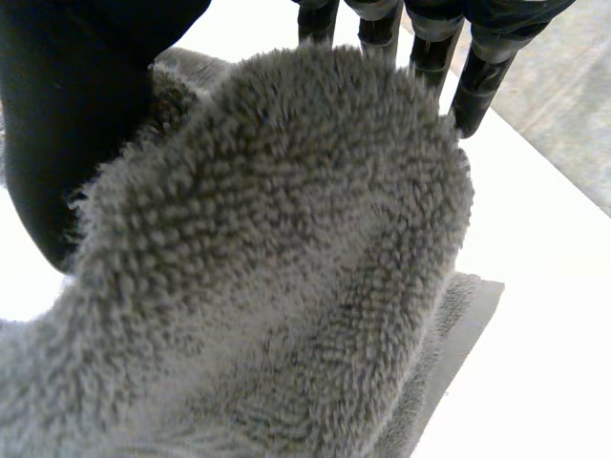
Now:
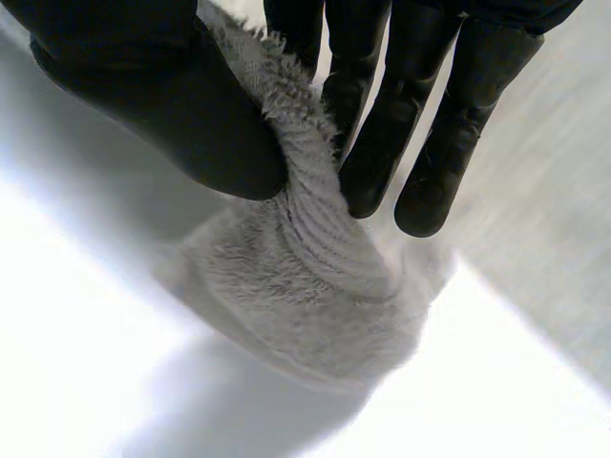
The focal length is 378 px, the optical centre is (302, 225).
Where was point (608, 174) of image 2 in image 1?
out of view
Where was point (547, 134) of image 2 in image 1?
out of view
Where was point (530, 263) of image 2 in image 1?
out of view
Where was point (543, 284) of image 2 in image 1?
out of view
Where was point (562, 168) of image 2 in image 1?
out of view
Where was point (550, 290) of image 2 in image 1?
out of view
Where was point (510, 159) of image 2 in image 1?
out of view
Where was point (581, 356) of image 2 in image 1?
out of view
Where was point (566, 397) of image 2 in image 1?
out of view
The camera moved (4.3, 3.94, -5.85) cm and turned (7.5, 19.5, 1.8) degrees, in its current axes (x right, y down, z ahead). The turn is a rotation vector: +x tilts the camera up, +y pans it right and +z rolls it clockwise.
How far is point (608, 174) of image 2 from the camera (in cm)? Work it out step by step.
In image 1: out of view, so can't triangulate
Depth by eye ≈ 48.1 cm
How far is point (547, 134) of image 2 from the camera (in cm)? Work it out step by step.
In image 1: out of view, so can't triangulate
Depth by eye ≈ 51.5 cm
